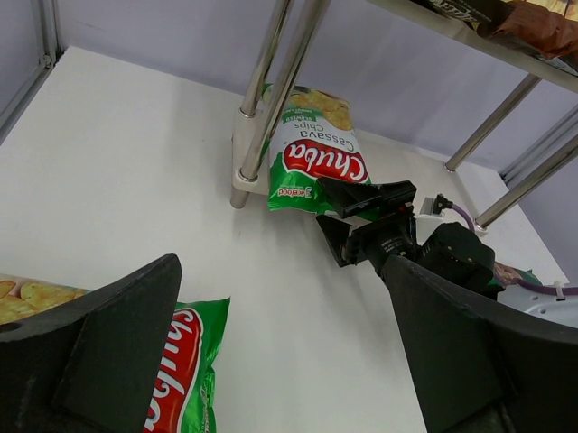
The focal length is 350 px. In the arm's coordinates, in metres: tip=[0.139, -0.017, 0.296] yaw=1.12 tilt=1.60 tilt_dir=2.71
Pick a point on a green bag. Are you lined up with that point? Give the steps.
Green bag: at (181, 403)
Going straight down, the gripper lands at: (196, 401)
Offset right in the picture ≈ -0.012 m
Offset up in the picture ≈ -0.005 m
Picture right, in the arm's axes = (cos(yaw), sin(yaw)) = (cos(1.12), sin(1.12)) = (0.436, 0.900)
Picture up, in the arm's axes = (-sin(yaw), cos(yaw)) = (-0.900, 0.436)
Move = offset right × picture right + offset up × picture up = -0.012 × (0.436, 0.900) + (-0.005) × (-0.900, 0.436) = (-0.001, -0.013) m
New position = tip + move = (0.139, -0.017) + (-0.001, -0.013) = (0.138, -0.030) m
Length of the move = √((-0.001)² + (-0.013)²) = 0.013 m
Lined up (within 0.02 m)? 0.013 < 0.02, so yes
